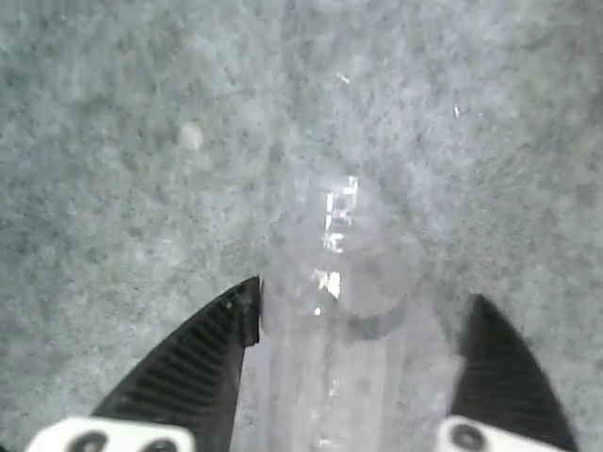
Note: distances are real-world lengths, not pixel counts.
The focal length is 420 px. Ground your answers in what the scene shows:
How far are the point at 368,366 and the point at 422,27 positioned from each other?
107 mm

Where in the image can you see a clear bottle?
[336, 247]

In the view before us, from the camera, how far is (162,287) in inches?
5.66

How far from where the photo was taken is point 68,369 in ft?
0.51

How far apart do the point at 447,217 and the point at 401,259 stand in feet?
0.06

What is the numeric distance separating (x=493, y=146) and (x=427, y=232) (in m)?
0.03

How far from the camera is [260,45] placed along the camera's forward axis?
0.392ft

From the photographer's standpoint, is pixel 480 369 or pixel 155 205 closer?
pixel 480 369

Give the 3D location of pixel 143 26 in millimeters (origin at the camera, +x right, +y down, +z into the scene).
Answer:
(-46, -55, 117)

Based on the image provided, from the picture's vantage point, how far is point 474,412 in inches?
3.21

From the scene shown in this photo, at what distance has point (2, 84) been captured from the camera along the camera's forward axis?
0.397 feet

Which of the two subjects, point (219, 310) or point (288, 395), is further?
point (288, 395)

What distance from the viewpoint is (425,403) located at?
0.15 metres

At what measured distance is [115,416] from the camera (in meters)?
0.08

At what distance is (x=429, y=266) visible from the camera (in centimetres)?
14.2

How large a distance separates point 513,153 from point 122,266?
131 millimetres

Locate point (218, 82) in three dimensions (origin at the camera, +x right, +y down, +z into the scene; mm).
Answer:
(-27, -41, 122)
